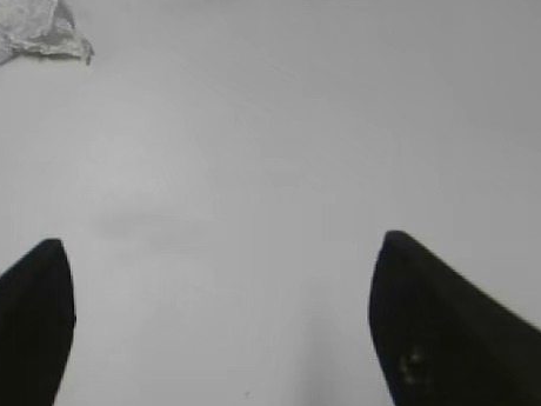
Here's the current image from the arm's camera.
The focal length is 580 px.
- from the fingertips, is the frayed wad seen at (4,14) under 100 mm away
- no
